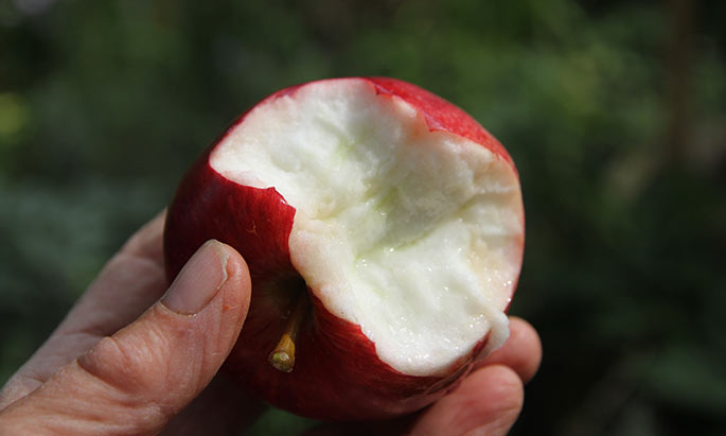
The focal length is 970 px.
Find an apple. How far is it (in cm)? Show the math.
Position in the image: (358, 243)
Endpoints: (285, 90), (431, 399)
Size in the image = √((431 - 285)² + (399 - 90)²) = 342 px
Real size ≈ 7.0 cm
Distance = focal length × real size / size in the image = 970 × 7.0 / 342 = 19.9 cm
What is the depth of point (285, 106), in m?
0.205
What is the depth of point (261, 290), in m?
0.193
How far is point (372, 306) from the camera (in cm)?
19.5
